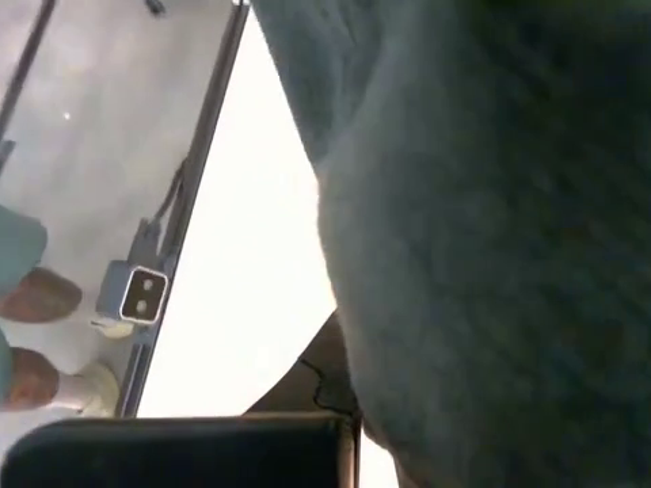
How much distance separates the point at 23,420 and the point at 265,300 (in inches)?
54.76

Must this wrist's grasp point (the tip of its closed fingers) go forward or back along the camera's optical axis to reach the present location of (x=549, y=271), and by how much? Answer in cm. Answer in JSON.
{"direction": "back", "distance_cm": 5.9}

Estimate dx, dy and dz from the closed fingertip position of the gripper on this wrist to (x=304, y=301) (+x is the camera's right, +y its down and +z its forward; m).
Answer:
(-0.029, 0.028, 0.251)

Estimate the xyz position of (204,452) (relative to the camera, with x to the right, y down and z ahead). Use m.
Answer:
(-0.010, 0.017, 0.036)

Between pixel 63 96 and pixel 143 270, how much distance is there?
1693mm

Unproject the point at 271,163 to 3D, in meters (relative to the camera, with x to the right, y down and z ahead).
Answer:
(-0.049, -0.074, 0.403)

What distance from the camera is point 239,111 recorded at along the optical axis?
1.403 feet

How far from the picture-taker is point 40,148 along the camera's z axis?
164.6 cm

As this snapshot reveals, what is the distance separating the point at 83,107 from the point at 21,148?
29.2cm

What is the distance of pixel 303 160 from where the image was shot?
15.58 inches

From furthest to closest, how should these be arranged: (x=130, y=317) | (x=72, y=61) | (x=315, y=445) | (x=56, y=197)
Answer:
(x=72, y=61)
(x=56, y=197)
(x=130, y=317)
(x=315, y=445)

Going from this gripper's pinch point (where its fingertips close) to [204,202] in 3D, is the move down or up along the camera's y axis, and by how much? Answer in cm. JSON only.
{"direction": "up", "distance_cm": 5.7}

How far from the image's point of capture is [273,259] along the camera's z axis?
14.85 inches

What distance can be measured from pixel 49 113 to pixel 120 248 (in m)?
0.706

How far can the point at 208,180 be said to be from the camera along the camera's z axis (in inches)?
16.32

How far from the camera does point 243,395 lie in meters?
0.353

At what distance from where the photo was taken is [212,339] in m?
0.372

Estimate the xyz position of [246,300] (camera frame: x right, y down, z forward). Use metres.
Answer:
(-0.067, 0.048, 0.373)

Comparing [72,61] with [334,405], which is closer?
[334,405]

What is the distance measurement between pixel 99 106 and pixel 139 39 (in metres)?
0.300

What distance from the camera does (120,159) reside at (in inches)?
60.16

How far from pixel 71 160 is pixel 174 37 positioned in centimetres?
58.7

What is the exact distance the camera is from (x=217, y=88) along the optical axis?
443 millimetres

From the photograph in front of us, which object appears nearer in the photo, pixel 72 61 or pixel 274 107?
pixel 274 107

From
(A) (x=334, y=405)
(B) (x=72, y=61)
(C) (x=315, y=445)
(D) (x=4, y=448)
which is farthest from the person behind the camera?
(B) (x=72, y=61)

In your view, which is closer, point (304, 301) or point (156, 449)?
point (156, 449)

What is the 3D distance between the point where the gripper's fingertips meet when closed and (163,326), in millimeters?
322
